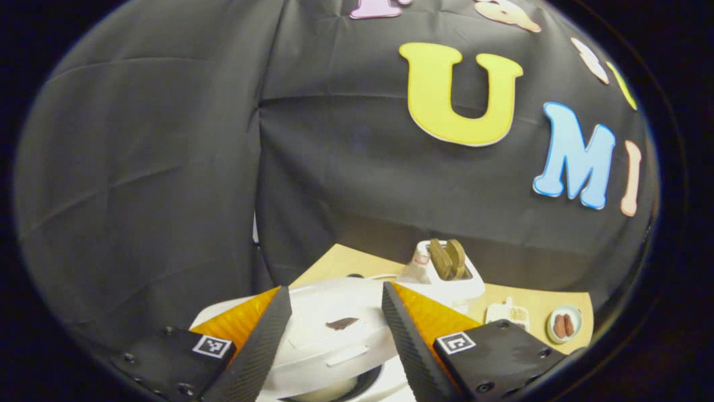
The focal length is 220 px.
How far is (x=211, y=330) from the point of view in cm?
7.3

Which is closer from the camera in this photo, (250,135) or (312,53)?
(312,53)

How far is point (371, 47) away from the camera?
54.6cm

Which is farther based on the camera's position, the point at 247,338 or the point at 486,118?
the point at 486,118

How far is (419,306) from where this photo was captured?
0.120 m

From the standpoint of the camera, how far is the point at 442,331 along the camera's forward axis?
0.087 metres

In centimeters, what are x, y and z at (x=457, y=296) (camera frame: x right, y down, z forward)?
(21.5, 22.6, 38.0)

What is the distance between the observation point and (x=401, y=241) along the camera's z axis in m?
0.699

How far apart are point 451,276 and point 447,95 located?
1.789 feet

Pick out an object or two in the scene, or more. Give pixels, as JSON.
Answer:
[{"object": "rice cooker", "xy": [334, 348]}]

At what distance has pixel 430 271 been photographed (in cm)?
45.6

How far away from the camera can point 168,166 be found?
0.458m

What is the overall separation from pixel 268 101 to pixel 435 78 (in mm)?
628

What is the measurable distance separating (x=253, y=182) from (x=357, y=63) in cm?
66.6

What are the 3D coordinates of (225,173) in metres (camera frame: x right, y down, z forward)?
(-0.482, -0.113, 0.681)

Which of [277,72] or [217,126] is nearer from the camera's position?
[217,126]

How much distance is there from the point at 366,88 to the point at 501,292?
2.979 feet

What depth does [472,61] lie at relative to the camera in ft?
1.469
